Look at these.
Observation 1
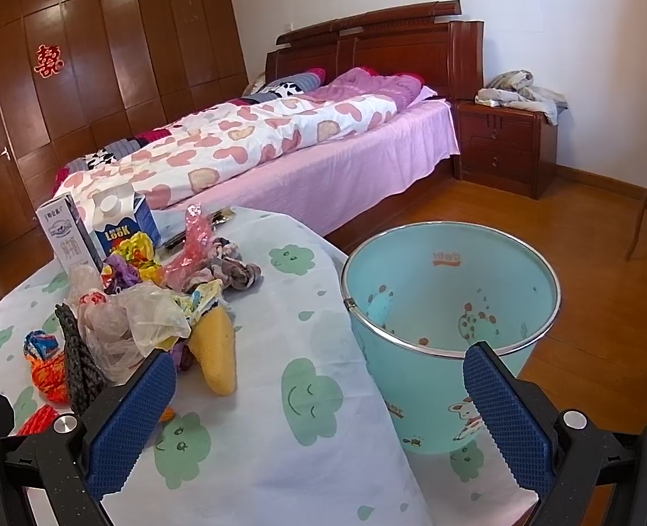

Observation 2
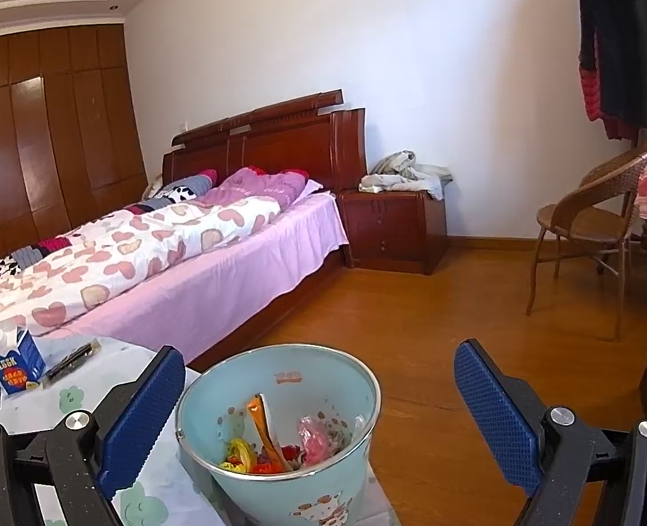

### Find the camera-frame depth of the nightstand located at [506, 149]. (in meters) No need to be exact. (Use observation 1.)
1.6 metres

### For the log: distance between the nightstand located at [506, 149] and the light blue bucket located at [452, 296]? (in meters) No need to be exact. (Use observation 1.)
1.6 metres

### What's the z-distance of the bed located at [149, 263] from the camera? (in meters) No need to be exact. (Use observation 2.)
1.2 metres

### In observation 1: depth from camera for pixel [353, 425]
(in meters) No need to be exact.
0.2 metres

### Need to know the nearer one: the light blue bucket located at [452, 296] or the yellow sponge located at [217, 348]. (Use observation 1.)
the yellow sponge

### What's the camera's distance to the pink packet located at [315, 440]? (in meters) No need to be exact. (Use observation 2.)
0.4 metres

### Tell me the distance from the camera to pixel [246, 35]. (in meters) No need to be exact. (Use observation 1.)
3.3 metres

